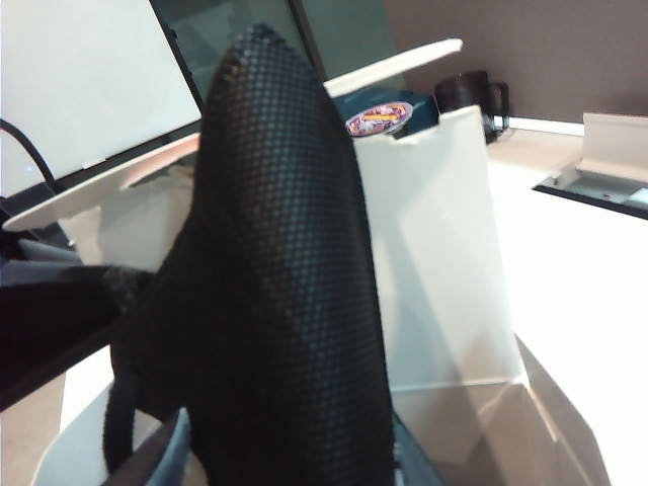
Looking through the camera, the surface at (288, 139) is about 3.3 inches away.
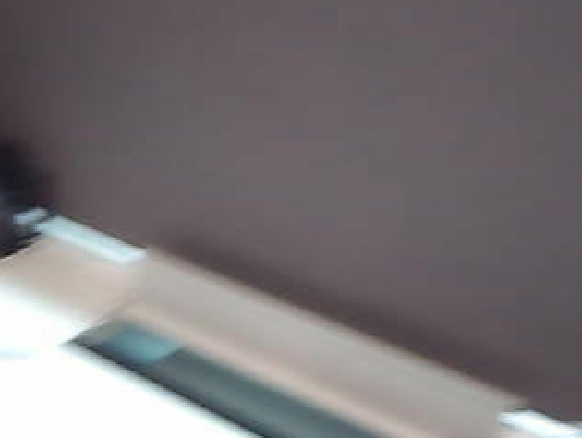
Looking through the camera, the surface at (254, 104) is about 26.8 inches away.
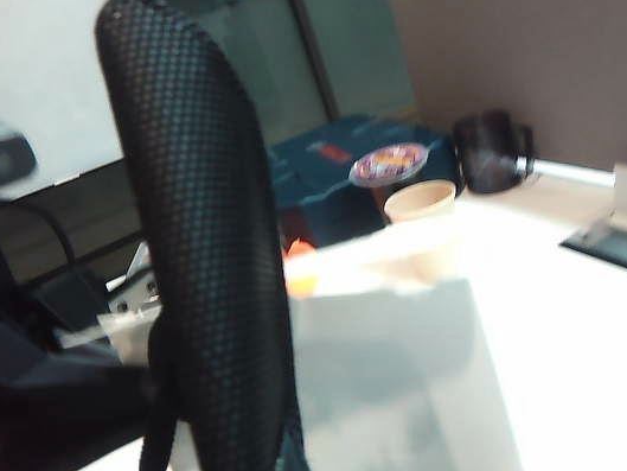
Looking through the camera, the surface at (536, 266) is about 21.9 inches away.
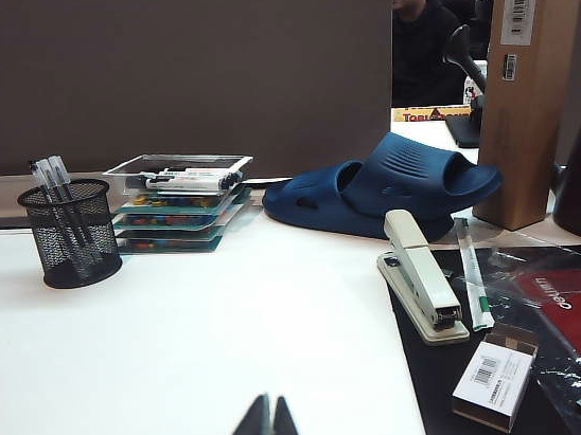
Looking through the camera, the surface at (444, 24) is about 94.0 inches away.
